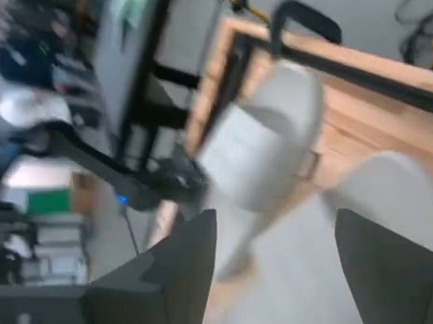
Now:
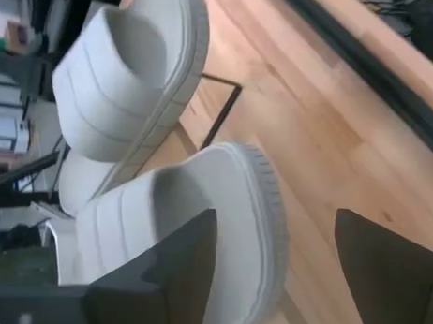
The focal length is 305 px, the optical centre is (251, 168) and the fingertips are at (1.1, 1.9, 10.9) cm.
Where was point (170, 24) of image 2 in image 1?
[293, 101]
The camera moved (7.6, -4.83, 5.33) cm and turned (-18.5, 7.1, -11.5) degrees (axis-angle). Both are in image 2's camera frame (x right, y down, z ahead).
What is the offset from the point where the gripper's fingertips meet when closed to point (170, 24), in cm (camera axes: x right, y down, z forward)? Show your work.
Match in image 1: (293, 101)
Lens distortion: small
With the camera's turn undone = (293, 101) rotated by (18.5, -7.1, 11.5) degrees = (283, -4)
Shift in x = 283 - 170 = 113 px
Pixels from centre = 283 - 251 = 32 px
Depth = (focal length · move right - pixels from centre · move ahead) / shift = (305 · 7.6 - 32 · 5.33) / 113 = (2318 - 170.56) / 113 = 2147.44 / 113 = 19.0 cm
Right of the camera = (x - centre x) · depth / focal length = (170 - 251) · 19.0 / 305 = -5.0 cm
Down from the camera = (y - centre y) · depth / focal length = (24 - 168) · 19.0 / 305 = -9.0 cm
From the fingertips = (right, down, depth) - fingertips = (-5.0, -9.0, 19.0) - (1.1, 1.9, 10.9) = (-6.1, -10.9, 8.1) cm
Between the fingers? no
